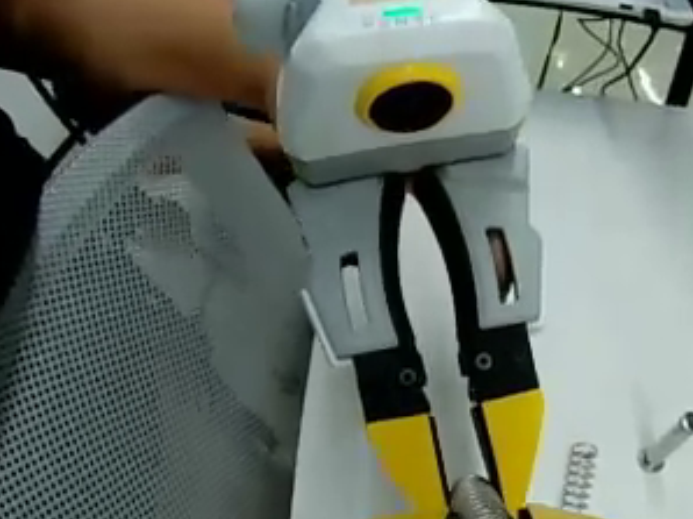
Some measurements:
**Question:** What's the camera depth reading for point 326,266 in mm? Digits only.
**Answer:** 163

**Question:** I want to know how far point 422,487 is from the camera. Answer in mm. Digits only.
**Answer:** 144

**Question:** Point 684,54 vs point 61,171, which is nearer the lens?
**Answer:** point 61,171

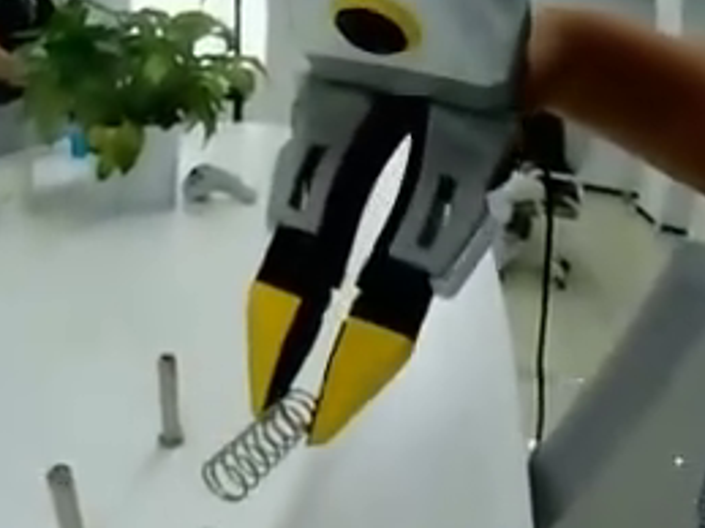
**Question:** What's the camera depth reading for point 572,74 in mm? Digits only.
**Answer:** 234

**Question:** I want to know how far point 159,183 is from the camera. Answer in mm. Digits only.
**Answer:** 829

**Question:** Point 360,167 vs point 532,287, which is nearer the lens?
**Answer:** point 360,167

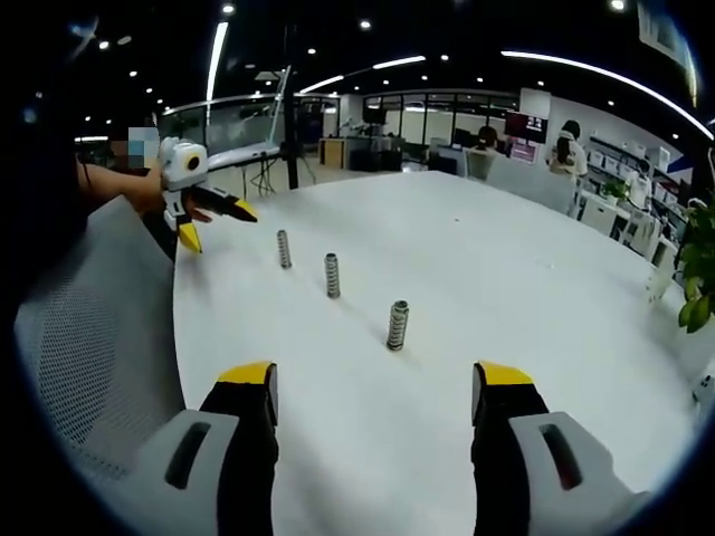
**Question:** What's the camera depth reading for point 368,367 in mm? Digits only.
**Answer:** 208

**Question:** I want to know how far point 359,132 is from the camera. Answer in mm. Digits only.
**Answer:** 5072

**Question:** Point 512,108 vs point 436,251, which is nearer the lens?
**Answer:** point 436,251

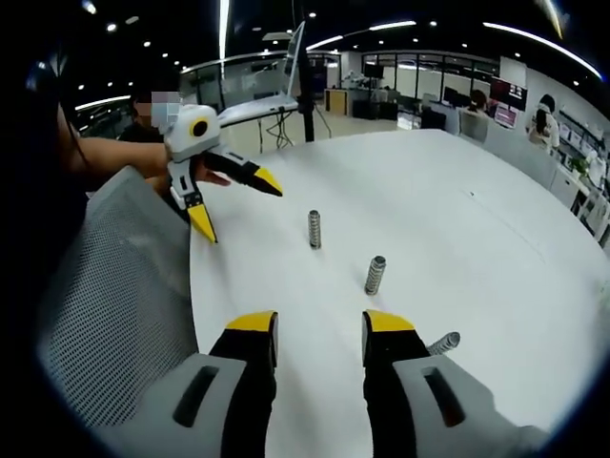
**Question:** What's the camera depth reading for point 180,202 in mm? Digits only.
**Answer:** 201

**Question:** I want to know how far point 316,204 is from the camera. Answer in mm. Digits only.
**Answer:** 365

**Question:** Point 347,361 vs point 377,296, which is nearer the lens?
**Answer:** point 347,361

